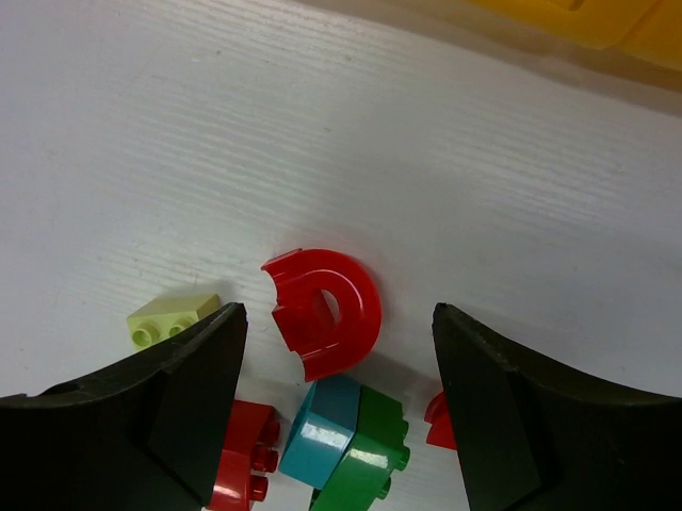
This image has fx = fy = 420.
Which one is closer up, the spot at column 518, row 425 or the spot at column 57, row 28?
spot at column 518, row 425
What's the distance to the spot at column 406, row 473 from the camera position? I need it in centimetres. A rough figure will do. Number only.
19
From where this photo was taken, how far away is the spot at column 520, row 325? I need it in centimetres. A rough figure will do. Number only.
16
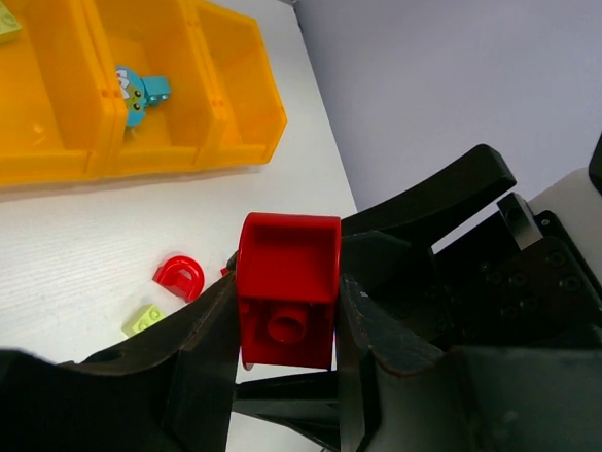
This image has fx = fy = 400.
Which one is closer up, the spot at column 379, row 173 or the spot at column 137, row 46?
spot at column 137, row 46
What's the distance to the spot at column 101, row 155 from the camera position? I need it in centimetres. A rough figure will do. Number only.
34
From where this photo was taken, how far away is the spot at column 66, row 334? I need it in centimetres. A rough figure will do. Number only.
33
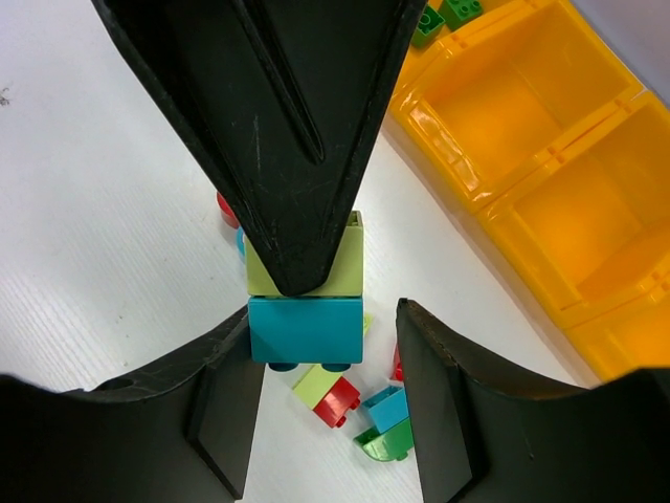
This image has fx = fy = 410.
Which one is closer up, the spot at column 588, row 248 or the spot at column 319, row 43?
spot at column 319, row 43
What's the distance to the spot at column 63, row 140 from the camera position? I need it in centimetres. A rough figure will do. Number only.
34
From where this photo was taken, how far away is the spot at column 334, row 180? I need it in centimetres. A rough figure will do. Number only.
10
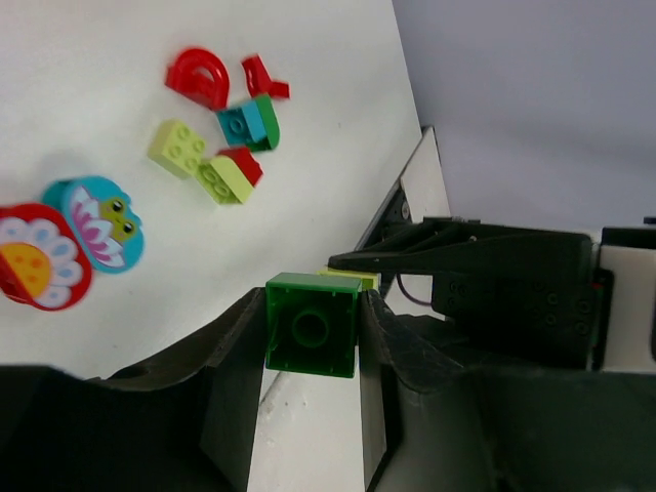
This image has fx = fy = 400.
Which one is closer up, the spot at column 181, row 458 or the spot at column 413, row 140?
spot at column 181, row 458
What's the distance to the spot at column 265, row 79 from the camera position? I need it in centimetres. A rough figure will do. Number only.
37
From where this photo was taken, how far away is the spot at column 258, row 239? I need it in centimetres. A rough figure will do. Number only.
40
